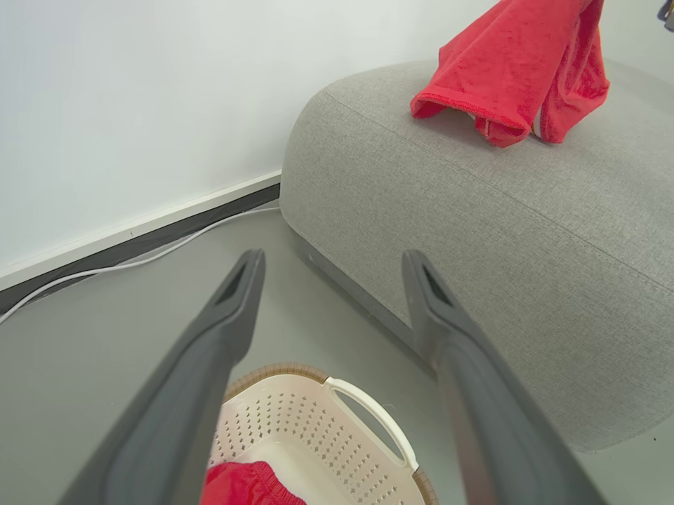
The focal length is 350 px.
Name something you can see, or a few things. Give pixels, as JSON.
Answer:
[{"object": "white cable", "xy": [58, 281]}]

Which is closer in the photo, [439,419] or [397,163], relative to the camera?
[397,163]

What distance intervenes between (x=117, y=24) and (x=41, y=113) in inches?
5.02

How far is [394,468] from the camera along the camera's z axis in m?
0.309

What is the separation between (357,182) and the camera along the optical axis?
15.98 inches

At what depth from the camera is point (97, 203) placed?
1.481 feet

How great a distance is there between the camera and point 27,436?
0.343m

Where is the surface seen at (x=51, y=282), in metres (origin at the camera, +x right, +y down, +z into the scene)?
(-0.403, 0.043, 0.454)

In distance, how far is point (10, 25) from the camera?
0.277 meters

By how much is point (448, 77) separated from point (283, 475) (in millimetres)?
463

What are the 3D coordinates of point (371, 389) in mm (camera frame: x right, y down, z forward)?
(46, 188, 474)

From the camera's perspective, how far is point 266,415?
363mm

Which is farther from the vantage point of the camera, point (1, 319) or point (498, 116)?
point (1, 319)

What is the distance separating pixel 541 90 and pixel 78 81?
1.576 ft

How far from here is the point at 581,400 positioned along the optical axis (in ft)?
1.068

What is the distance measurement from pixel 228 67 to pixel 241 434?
47.4 cm

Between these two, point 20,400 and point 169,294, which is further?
point 169,294

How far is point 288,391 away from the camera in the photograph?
1.142 ft
